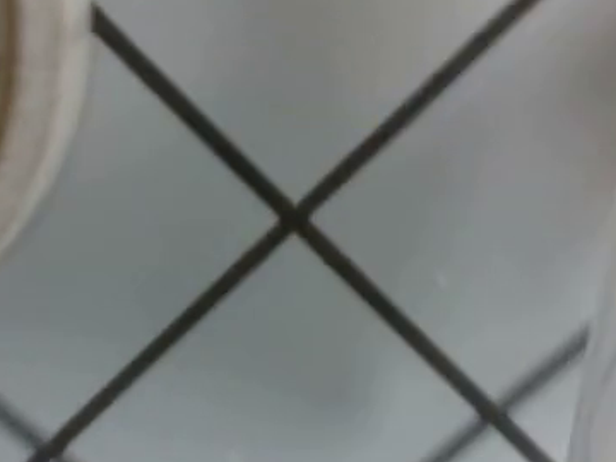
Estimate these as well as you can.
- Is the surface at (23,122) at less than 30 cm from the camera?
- yes
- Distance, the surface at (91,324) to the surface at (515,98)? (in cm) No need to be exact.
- 6 cm
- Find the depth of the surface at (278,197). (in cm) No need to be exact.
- 14 cm
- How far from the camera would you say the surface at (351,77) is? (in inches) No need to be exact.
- 5 in
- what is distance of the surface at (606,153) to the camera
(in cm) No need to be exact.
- 14 cm
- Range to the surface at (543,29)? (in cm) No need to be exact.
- 14 cm
